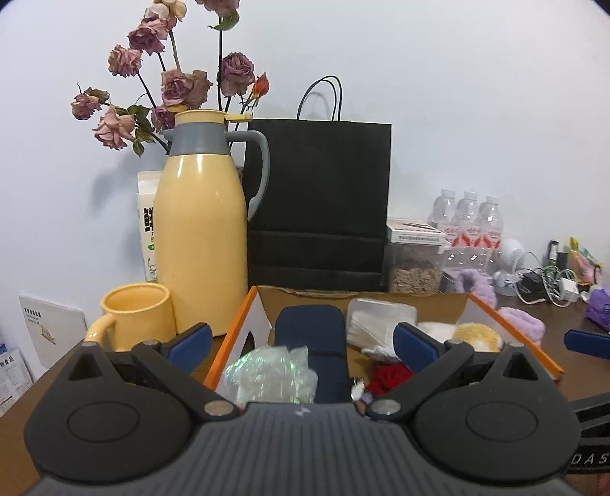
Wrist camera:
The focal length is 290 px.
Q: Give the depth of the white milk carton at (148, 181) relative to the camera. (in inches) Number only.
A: 16.6
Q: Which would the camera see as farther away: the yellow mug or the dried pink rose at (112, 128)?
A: dried pink rose
